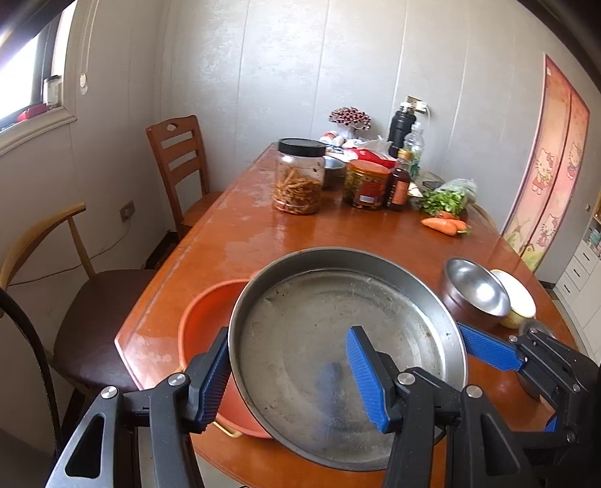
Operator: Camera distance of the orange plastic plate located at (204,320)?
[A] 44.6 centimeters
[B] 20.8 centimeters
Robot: B
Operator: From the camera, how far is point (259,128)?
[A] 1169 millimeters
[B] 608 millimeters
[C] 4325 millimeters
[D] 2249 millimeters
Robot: A
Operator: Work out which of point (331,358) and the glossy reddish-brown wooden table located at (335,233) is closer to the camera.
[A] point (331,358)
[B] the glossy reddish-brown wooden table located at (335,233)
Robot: A
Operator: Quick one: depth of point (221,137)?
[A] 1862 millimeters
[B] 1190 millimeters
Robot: B
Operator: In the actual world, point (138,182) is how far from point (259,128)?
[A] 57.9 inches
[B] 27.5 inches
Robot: B
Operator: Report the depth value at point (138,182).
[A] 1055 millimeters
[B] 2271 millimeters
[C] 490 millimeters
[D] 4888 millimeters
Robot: A
